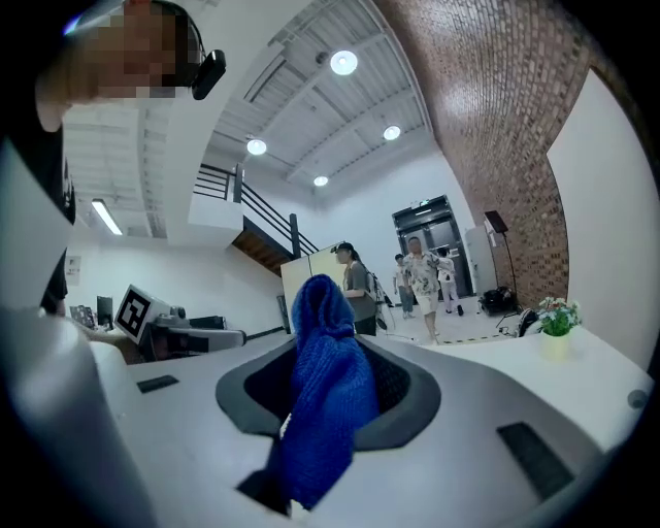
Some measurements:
(1) At what distance from the camera does the spot at [402, 178] appear?
Solution: 4.99 m
(2) What distance separates the spot at [373, 117] from the camera?
Solution: 3.88 m
(3) Is the spot at [287, 157] more in the foreground than the spot at [325, 206]? Answer yes or no.
Solution: Yes
